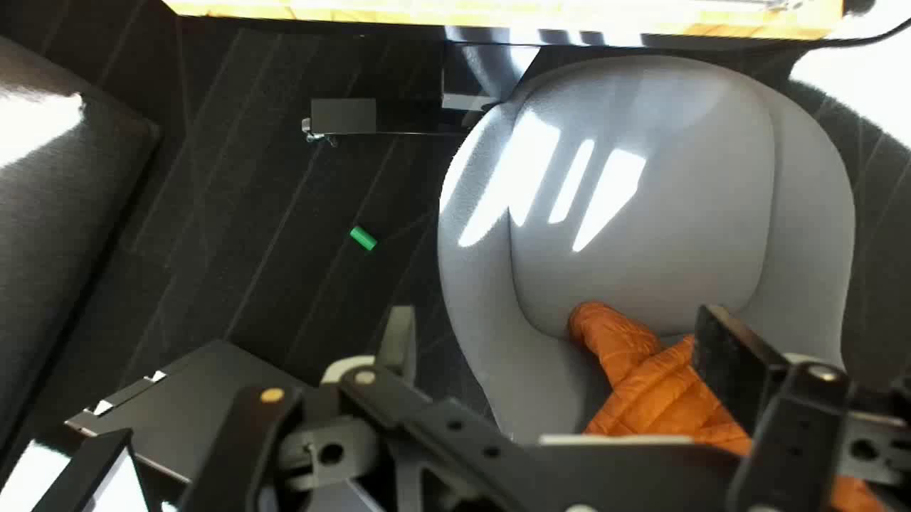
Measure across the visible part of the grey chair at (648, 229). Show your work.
True size ≈ 70.4 cm
Endpoints: (440, 279), (849, 181)
Size in the image = √((849 − 440)² + (279 − 181)²) = 421 px
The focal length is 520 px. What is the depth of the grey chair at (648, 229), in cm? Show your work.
Depth = focal length × true size ÷ size in the image = 520 × 70.4 ÷ 421 = 87.0 cm
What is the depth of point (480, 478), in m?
0.079
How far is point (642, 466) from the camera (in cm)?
9.0
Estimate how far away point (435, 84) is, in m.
1.201
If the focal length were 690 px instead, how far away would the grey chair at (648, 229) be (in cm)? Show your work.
Depth = focal length × true size ÷ size in the image = 690 × 70.4 ÷ 421 = 115.4 cm
